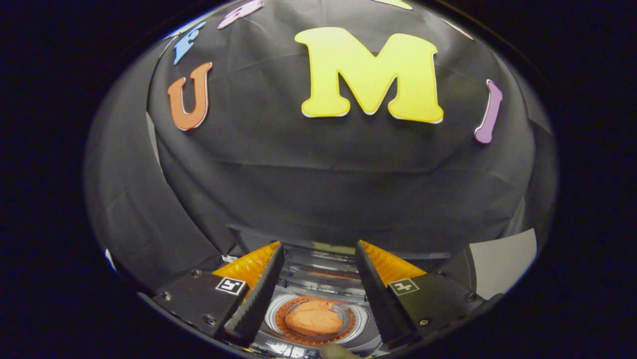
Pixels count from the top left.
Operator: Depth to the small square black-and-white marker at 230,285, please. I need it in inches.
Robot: 2.3 inches
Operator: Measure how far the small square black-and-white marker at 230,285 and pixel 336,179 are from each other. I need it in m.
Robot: 0.444 meters
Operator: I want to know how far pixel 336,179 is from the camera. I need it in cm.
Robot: 48.6 centimeters
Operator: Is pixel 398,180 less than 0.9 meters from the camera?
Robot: yes
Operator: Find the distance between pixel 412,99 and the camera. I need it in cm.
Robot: 29.6 centimeters
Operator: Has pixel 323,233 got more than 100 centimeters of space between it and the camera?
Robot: no
